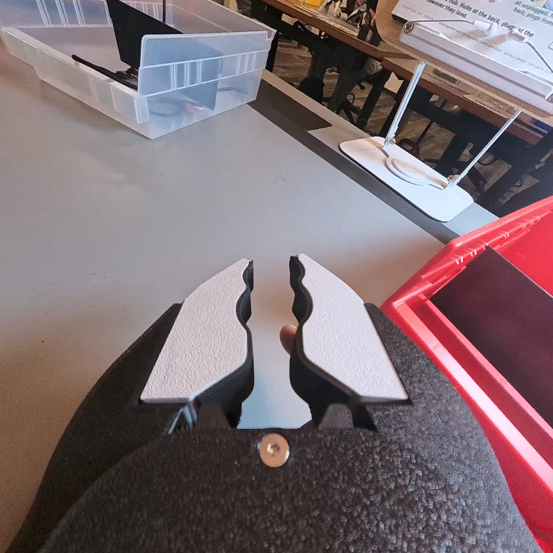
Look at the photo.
Seen from the camera, the grey table near [139, 205] lies at a depth of 9 inches.
Seen from the camera, the white document stand near [410, 180] lies at a depth of 17 inches.
Seen from the camera, the surface at [419, 87] lies at a depth of 52 inches.
Seen from the camera, the surface at [181, 122] lies at a depth of 13 inches.
Seen from the camera, the surface at [338, 95] lies at a depth of 82 inches.
Seen from the camera, the surface at [5, 517] lies at a depth of 4 inches.
Of the surface at [359, 332] and the surface at [287, 122], the one farther from the camera is the surface at [287, 122].
The depth of the surface at [55, 12] is 12 inches.
